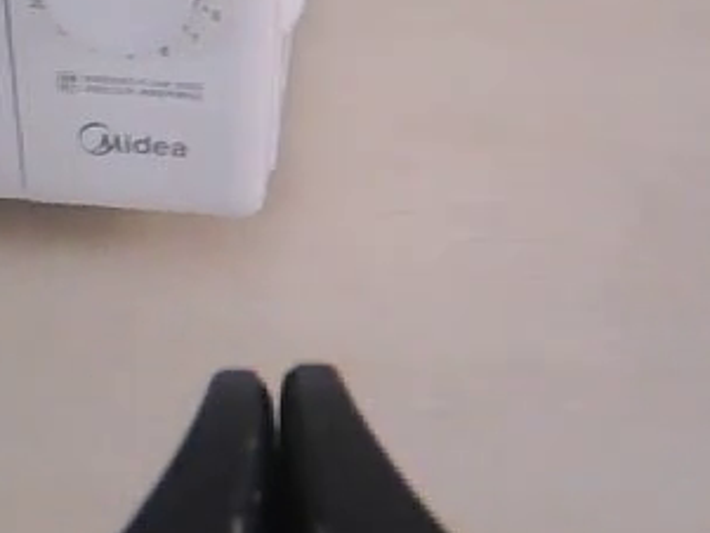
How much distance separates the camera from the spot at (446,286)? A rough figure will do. 41 centimetres
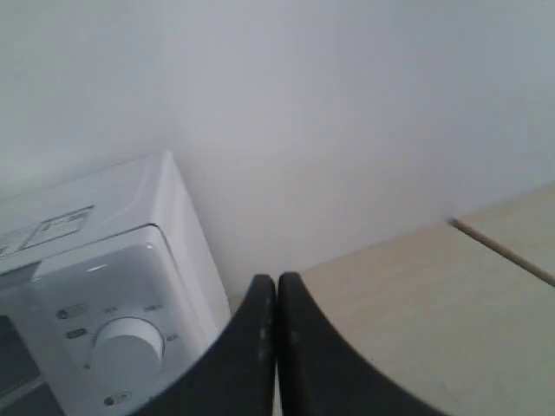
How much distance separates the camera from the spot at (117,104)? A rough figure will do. 56 centimetres
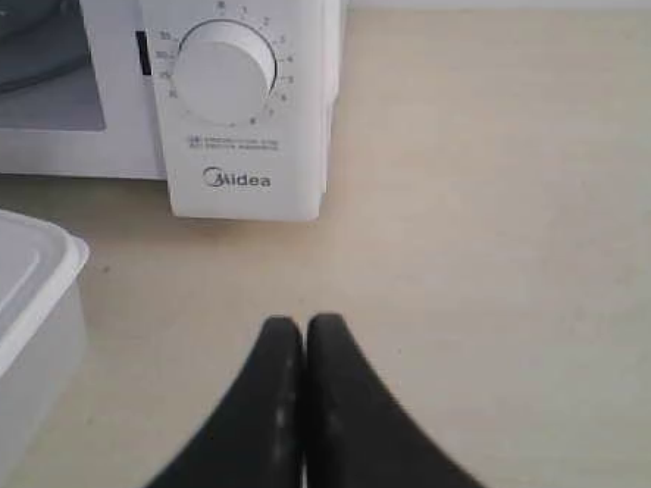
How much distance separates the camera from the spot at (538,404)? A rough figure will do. 33 centimetres
